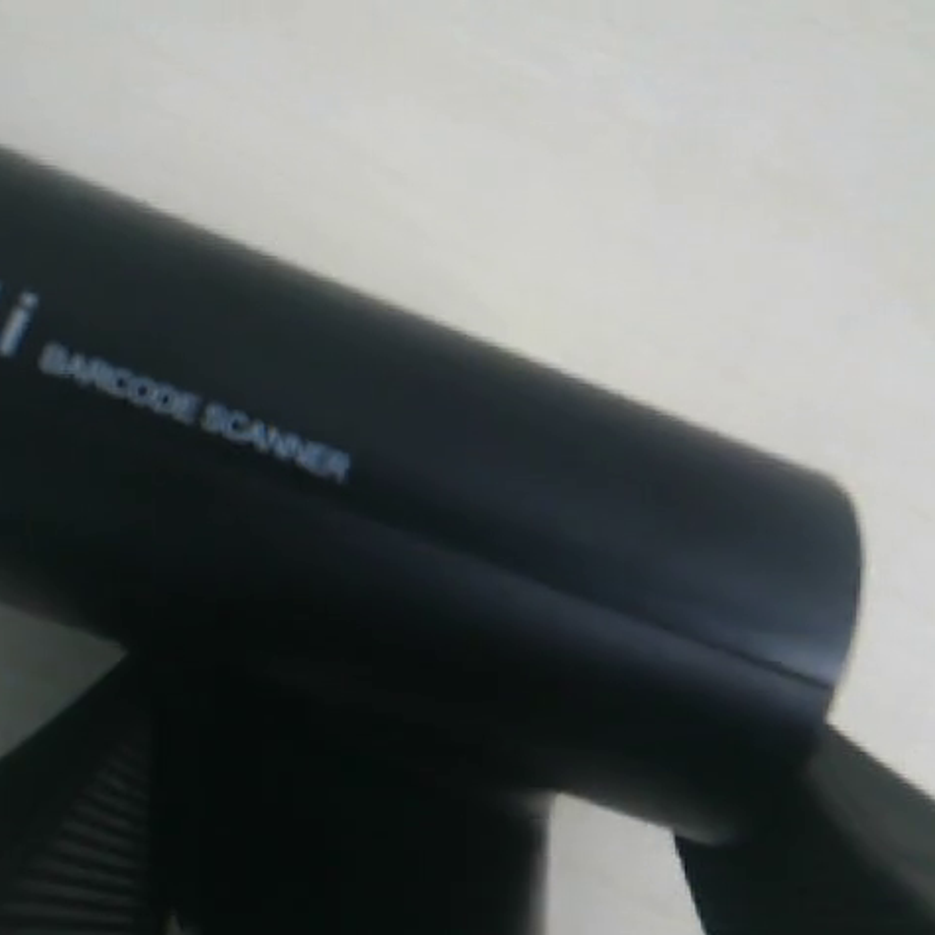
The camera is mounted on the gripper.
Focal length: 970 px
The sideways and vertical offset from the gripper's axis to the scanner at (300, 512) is 0.4 inches to the left and 1.5 inches up.
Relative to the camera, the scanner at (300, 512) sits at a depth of 3.1 inches.
